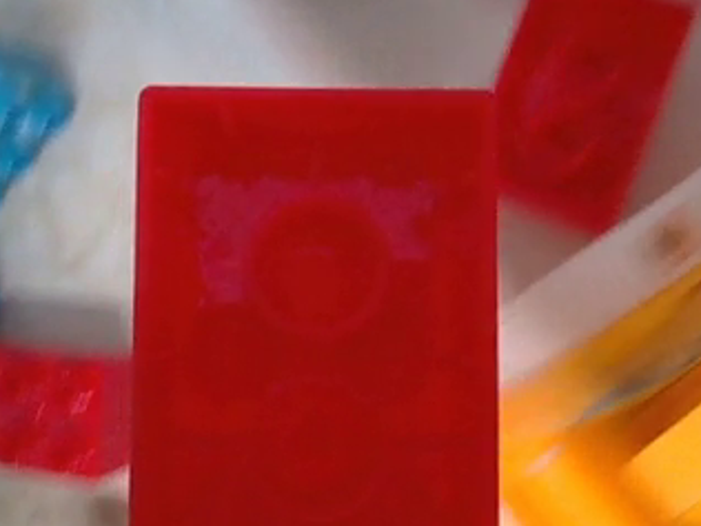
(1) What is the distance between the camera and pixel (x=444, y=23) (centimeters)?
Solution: 20.5 centimeters
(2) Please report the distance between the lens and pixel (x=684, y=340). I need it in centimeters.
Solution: 11.8 centimeters
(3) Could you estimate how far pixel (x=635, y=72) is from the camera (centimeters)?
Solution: 17.1 centimeters
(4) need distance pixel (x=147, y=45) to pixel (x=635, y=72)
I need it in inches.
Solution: 5.0 inches
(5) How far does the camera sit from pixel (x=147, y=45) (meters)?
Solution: 0.232 meters
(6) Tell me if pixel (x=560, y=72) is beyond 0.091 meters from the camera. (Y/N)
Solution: Y
